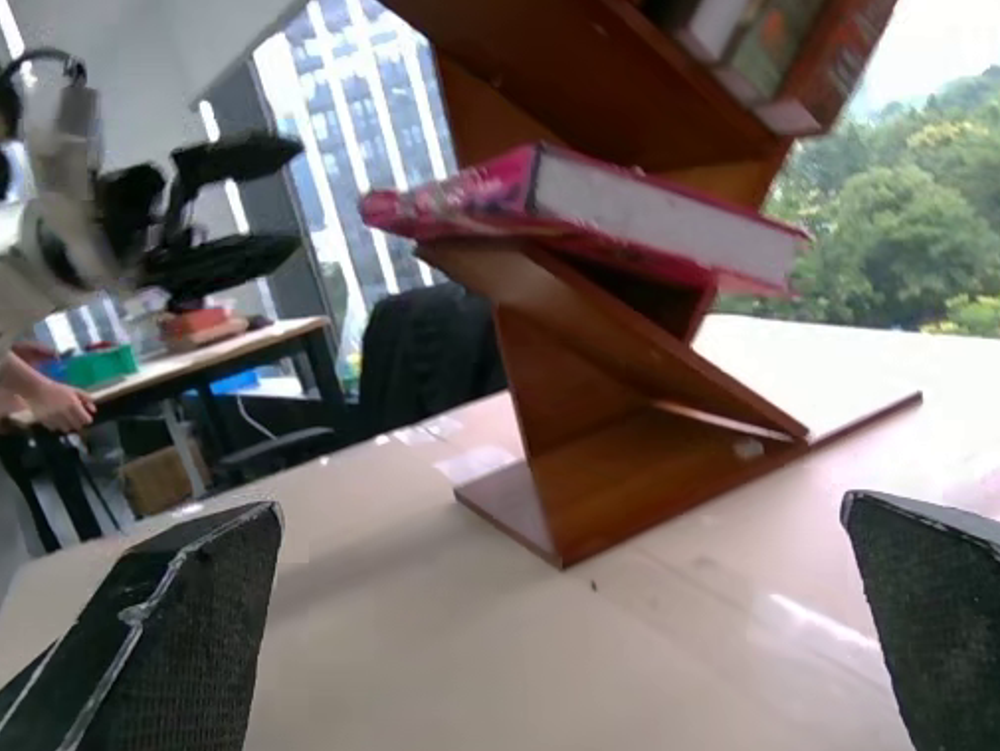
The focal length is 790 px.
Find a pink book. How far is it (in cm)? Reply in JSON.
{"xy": [654, 228], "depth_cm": 36.1}
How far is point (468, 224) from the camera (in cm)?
38.7
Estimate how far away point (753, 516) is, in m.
0.448
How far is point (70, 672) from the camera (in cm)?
6.4
